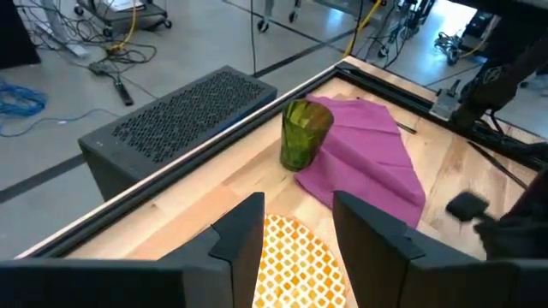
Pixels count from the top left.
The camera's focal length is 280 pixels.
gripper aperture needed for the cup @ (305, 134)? 7.4 cm, roughly.
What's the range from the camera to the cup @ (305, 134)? I'd estimate 46.2 cm.
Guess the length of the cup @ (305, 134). I'd put the cup @ (305, 134) at 13.0 cm.
